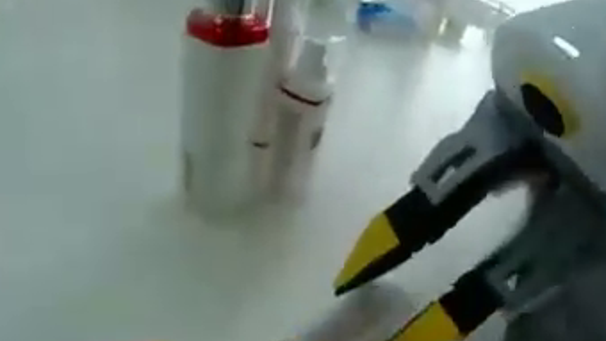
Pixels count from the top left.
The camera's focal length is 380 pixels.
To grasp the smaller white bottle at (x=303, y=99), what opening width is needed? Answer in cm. 3.3
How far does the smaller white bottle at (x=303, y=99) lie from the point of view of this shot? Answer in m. 0.229
